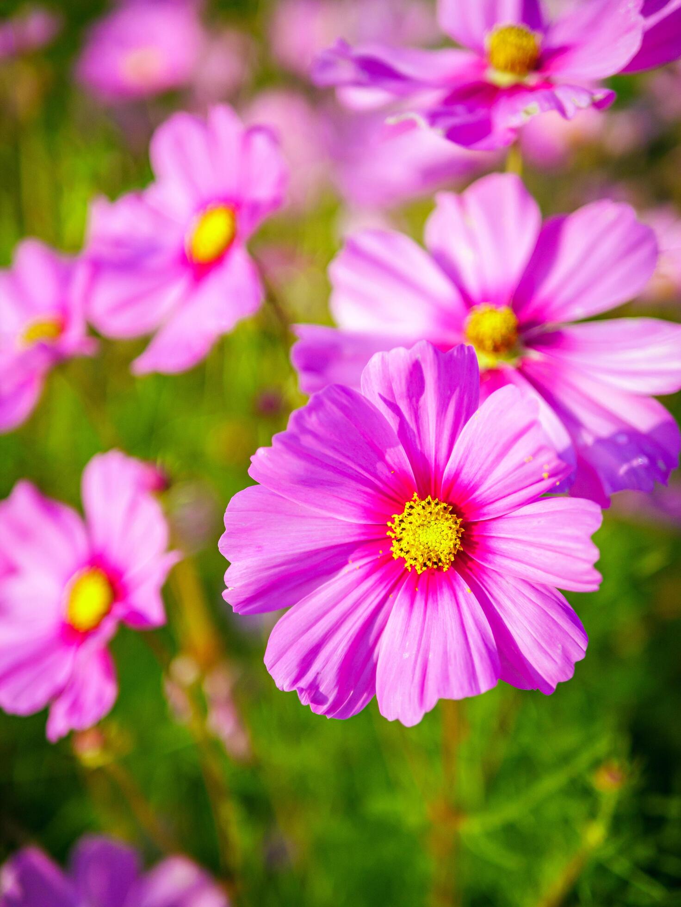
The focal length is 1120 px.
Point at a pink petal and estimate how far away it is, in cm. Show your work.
Location: (336, 637)
Endpoints: (301, 701), (375, 547)
Apparent size = √((375 - 301)² + (701 - 547)²) = 171 px
True size ≈ 3.3 cm
Distance = focal length × true size / apparent size = 1120 × 3.3 / 171 = 21.6 cm
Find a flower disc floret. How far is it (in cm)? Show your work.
Location: (425, 534)
Endpoints: (417, 494), (431, 568)
Apparent size = √((431 - 417)² + (568 - 494)²) = 75 px
True size ≈ 1.5 cm
Distance = focal length × true size / apparent size = 1120 × 1.5 / 75 = 22.4 cm
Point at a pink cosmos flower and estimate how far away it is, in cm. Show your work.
Location: (411, 543)
Endpoints: (234, 606), (590, 502)
Apparent size = √((590 - 234)² + (606 - 502)²) = 371 px
True size ≈ 7.1 cm
Distance = focal length × true size / apparent size = 1120 × 7.1 / 371 = 21.4 cm
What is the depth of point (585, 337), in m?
0.243
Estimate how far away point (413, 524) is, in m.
0.223
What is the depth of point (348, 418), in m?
0.210
